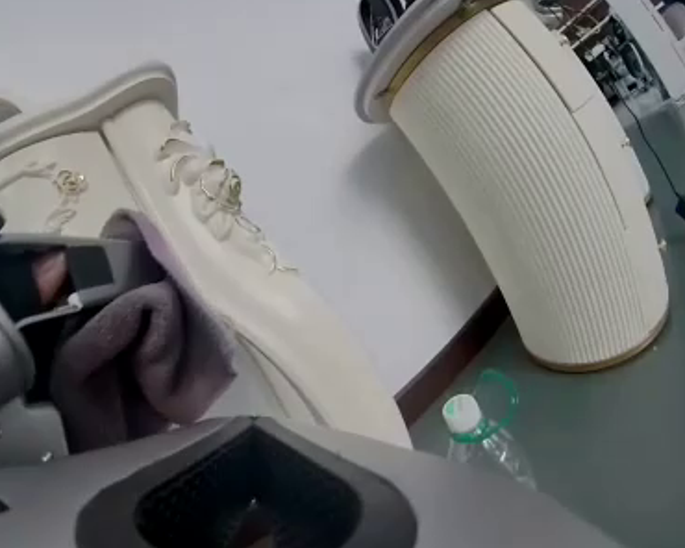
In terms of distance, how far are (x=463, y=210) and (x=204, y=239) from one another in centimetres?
61.0

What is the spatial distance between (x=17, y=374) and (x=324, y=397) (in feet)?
0.582

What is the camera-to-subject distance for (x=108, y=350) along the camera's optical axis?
0.268 feet

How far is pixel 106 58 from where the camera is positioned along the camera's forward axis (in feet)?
1.686

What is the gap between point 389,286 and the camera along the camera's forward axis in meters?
0.771

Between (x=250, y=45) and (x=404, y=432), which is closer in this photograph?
(x=404, y=432)

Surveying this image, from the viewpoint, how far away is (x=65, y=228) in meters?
0.131

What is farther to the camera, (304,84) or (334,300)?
(304,84)

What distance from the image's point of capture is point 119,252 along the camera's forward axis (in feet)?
0.341

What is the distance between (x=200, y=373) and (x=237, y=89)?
842 millimetres

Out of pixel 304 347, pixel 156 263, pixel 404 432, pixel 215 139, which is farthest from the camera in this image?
pixel 215 139

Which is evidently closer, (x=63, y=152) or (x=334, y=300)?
(x=63, y=152)

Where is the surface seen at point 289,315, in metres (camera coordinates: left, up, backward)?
(0.036, -0.029, -0.193)

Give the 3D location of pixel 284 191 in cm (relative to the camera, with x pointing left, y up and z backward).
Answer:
(13.9, 20.9, -68.3)

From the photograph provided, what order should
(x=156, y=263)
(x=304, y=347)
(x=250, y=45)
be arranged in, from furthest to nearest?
(x=250, y=45) → (x=304, y=347) → (x=156, y=263)

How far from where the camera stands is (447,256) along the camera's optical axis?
89.3 centimetres

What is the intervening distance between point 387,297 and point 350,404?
0.578m

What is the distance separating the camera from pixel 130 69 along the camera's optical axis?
0.543 feet

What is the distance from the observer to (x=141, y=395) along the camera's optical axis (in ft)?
0.339

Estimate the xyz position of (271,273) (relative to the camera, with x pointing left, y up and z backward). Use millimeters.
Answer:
(51, 1, -198)

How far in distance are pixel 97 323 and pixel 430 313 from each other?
2.699 feet

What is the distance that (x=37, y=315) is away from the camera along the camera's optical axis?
5.6 cm

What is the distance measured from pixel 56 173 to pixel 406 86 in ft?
1.929
